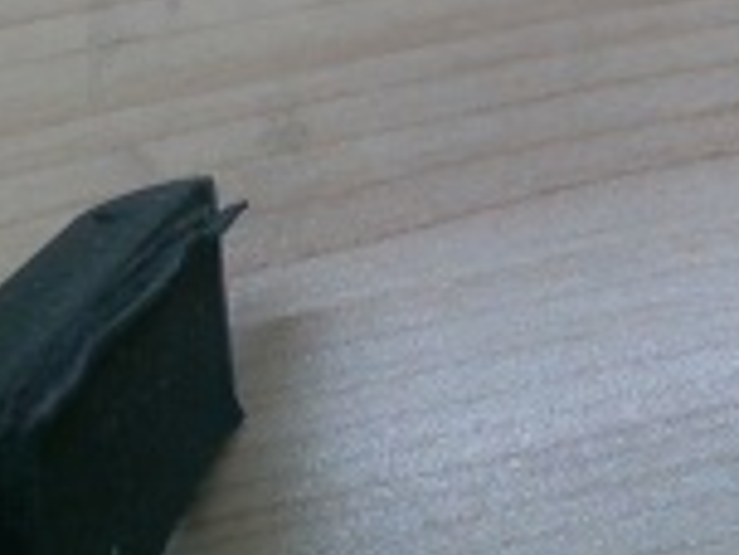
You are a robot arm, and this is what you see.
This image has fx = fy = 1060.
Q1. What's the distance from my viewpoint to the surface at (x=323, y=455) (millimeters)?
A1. 106 millimeters

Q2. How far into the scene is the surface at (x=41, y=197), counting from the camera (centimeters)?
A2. 12.1 centimeters

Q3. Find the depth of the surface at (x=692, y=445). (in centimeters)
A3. 10.1 centimeters

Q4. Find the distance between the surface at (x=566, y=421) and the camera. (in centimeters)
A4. 10.4 centimeters

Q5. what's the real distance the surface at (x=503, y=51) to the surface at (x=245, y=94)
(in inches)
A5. 1.2 inches

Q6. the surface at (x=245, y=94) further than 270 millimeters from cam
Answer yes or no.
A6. no

